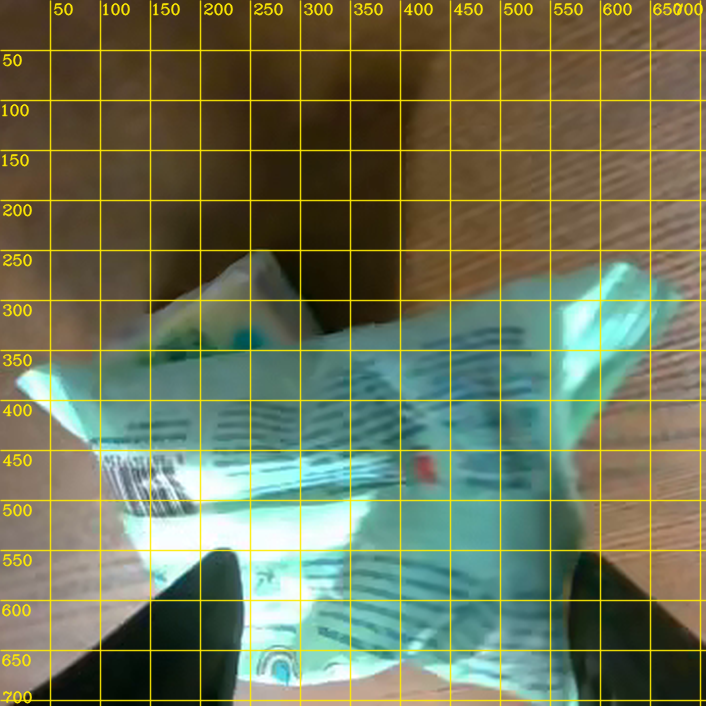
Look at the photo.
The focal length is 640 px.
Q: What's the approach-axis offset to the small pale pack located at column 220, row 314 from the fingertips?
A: 5.3cm
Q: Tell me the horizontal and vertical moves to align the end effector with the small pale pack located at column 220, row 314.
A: 3.8cm left / 2.2cm up
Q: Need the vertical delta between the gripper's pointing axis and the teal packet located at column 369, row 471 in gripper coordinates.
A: 1.2cm up
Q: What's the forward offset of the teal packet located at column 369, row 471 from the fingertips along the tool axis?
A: 1.2cm
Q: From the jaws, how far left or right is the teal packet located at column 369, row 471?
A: 0.5cm left
